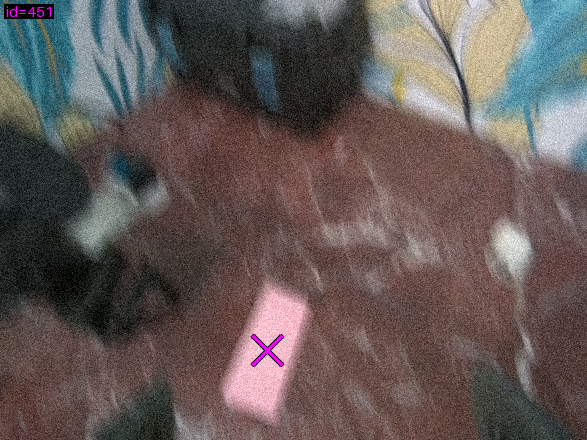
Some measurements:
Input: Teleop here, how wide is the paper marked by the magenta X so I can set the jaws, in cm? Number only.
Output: 6.5
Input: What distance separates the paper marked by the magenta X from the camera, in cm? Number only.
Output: 36.1
